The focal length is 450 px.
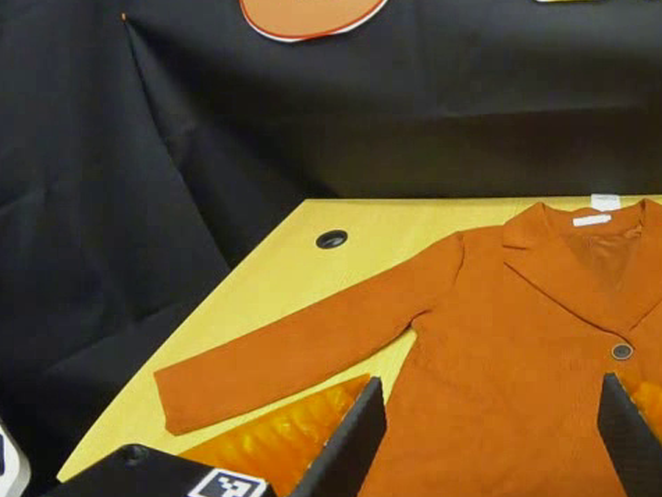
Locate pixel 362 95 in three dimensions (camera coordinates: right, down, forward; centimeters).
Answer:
(3.7, -25.9, 63.6)

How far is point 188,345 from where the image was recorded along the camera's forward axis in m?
0.585

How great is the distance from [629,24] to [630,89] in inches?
4.01

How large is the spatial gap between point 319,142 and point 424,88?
23.2cm

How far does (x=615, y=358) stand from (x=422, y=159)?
46.4 centimetres

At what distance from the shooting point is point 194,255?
970mm

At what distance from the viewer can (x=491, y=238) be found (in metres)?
0.600

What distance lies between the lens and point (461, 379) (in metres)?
0.402

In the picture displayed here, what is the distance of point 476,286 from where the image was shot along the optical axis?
0.522 metres

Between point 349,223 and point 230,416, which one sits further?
point 349,223

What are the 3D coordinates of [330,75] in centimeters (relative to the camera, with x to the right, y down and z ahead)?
(-1.6, -29.3, 63.7)

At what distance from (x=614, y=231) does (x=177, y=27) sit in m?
0.848

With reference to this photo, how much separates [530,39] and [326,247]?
470 mm

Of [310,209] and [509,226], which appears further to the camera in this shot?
[310,209]

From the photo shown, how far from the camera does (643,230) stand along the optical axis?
483 mm

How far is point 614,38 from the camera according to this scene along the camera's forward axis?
398 millimetres

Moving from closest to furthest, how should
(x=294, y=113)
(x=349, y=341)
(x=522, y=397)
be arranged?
(x=522, y=397), (x=349, y=341), (x=294, y=113)

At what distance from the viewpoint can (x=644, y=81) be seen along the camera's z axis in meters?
0.413

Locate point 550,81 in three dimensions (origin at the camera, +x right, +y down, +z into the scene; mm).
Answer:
(274, -251, 489)

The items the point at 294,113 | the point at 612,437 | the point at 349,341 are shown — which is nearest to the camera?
the point at 612,437

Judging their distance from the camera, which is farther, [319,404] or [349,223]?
[349,223]

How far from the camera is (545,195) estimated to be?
0.638 meters

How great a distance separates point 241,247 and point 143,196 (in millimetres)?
254
